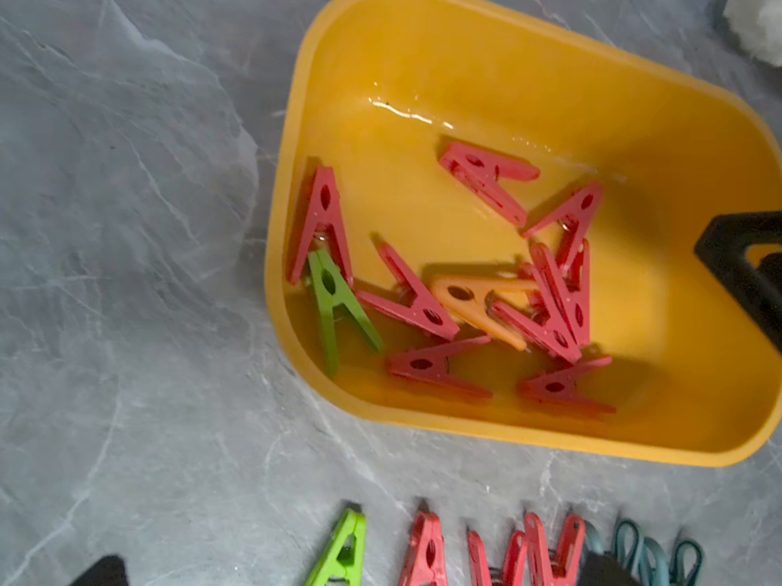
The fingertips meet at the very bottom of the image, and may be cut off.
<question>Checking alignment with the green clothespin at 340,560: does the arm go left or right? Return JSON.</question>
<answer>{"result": "left"}</answer>
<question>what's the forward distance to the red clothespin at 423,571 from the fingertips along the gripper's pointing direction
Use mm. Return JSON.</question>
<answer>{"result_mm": 82}</answer>
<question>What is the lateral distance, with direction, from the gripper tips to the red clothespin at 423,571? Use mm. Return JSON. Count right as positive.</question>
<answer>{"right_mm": 28}</answer>
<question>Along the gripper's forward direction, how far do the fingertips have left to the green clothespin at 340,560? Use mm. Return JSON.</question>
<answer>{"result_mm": 85}</answer>
